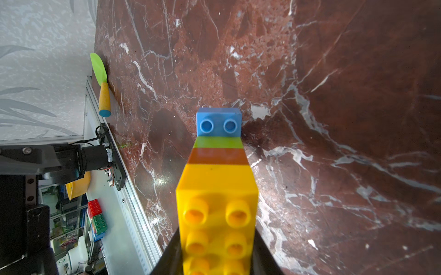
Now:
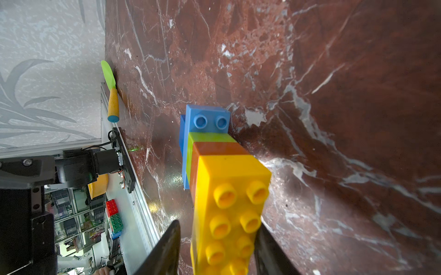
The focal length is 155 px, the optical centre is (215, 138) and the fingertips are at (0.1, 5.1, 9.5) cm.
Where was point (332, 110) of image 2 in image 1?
[326, 106]
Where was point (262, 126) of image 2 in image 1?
[266, 119]
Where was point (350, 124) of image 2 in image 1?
[341, 117]
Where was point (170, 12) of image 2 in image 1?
[176, 11]
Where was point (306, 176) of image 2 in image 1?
[304, 160]
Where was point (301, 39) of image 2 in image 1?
[303, 47]
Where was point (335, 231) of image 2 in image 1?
[327, 204]
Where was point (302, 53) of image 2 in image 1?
[304, 59]
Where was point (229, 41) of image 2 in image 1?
[237, 44]
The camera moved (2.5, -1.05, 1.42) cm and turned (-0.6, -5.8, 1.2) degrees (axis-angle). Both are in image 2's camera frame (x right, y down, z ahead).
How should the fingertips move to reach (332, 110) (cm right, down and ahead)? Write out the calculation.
Match in image 1: (326, 106)
Lens distortion: small, but non-square pixels can throw off triangulation
Depth by eye ~ 9.5 cm
Right of the camera = (x - centre x) * depth / focal length = (332 - 215) * 9.5 / 155 = 7.2 cm
Down from the camera = (y - centre y) * depth / focal length = (110 - 138) * 9.5 / 155 = -1.7 cm
Offset = (right, down, depth) - fingertips = (7.2, -1.7, 9.5) - (0.1, 5.1, 9.5) = (7.1, -6.8, 0.0) cm
Would the fingertips close on that exact spot? no
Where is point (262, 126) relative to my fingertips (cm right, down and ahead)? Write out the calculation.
Match in image 1: (266, 119)
Lens distortion: small
Corrected for the turn = (266, 119) rotated by (0.6, 5.8, -1.2) degrees = (284, 115)
Shift in x = 284 - 262 = 22 px
Pixels from centre = 284 - 215 = 69 px
Depth = (focal length * move right - pixels from centre * move ahead) / shift = (155 * 2.5 - 69 * 1.42) / 22 = (387.5 - 97.98) / 22 = 289.52 / 22 = 13.2 cm
Right of the camera = (x - centre x) * depth / focal length = (262 - 215) * 13.2 / 155 = 4.0 cm
Down from the camera = (y - centre y) * depth / focal length = (126 - 138) * 13.2 / 155 = -1.0 cm
Offset = (right, down, depth) - fingertips = (4.0, -1.0, 13.2) - (0.1, 5.1, 9.5) = (3.9, -6.1, 3.7) cm
Would the fingertips close on that exact spot? no
